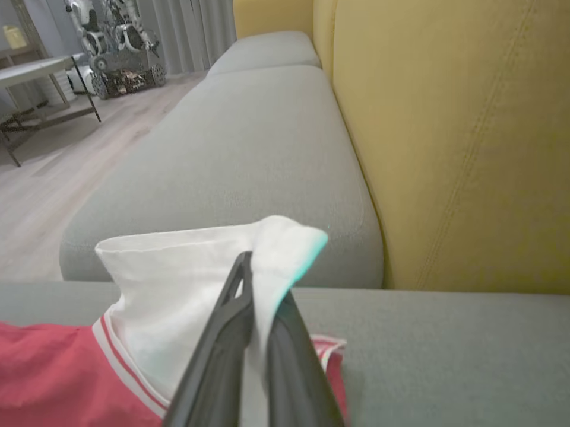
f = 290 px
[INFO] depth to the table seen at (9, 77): 145.4 cm
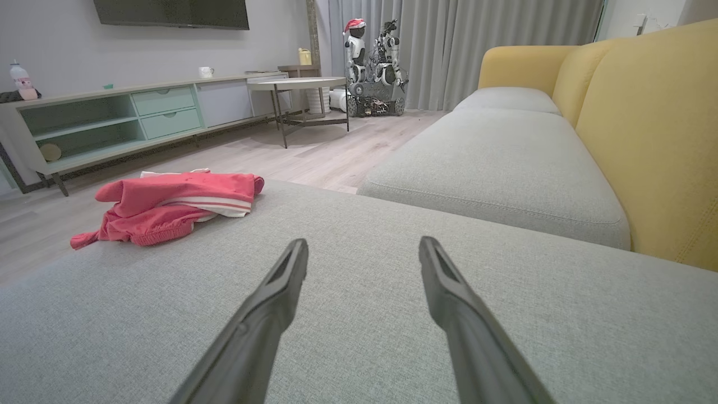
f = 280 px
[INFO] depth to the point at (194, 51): 223.0 cm
